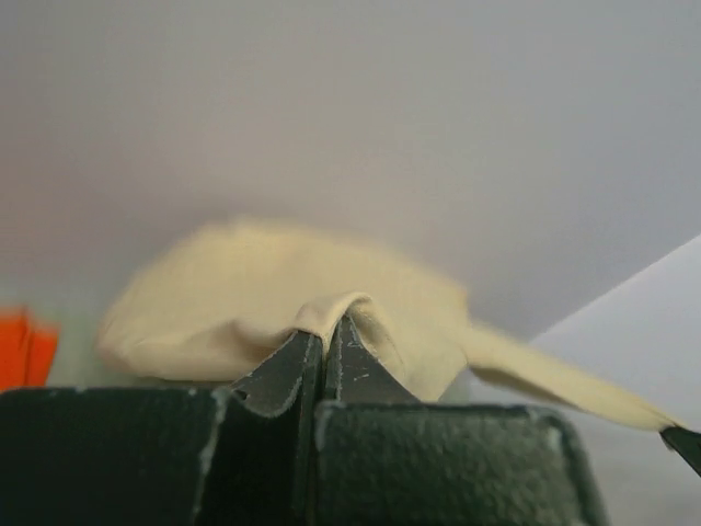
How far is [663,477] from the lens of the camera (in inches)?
28.96

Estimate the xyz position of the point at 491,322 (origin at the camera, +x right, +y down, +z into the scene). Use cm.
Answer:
(27.7, 11.1, 83.3)

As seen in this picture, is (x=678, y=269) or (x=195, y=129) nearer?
(x=195, y=129)

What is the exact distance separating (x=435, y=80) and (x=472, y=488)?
0.449 metres

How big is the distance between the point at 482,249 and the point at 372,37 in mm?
371

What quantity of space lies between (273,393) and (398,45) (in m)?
0.390

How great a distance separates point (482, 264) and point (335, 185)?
1.010 feet

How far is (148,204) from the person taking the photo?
0.453 m

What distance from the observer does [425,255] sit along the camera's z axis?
629 millimetres

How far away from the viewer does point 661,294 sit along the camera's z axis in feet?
2.626

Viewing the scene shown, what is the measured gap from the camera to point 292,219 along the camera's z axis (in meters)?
0.516

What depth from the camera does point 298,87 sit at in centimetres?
39.7

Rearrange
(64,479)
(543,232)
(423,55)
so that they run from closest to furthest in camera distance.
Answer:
(64,479)
(423,55)
(543,232)

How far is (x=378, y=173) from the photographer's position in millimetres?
494

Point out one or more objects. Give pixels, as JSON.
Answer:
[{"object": "cloth", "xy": [274, 296]}]

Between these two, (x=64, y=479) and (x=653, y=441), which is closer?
(x=64, y=479)

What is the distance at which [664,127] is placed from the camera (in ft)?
1.783

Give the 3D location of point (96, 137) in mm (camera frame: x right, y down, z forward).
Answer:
(-230, -117, 388)
